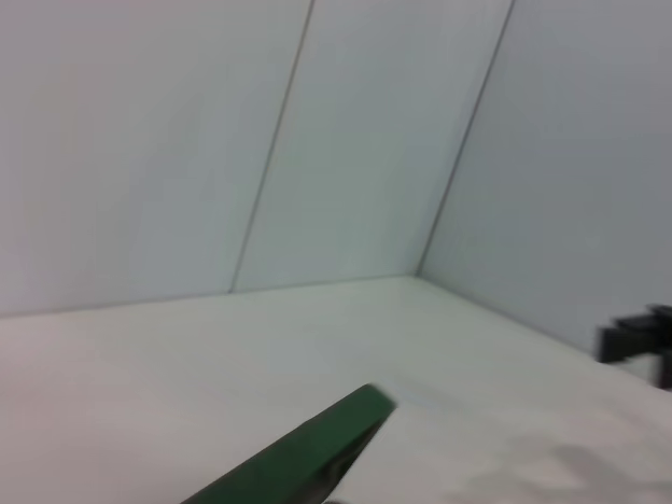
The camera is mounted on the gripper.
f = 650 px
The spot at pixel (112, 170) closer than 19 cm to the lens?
Nope

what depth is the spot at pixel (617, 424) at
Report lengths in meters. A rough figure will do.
0.59 m

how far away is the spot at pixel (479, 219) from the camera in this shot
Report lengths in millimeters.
862 mm

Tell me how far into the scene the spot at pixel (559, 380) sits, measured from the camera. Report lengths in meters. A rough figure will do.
0.66 m

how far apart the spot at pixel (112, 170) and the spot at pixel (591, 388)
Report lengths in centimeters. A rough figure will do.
51 cm

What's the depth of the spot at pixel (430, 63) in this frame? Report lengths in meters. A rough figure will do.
0.71 m

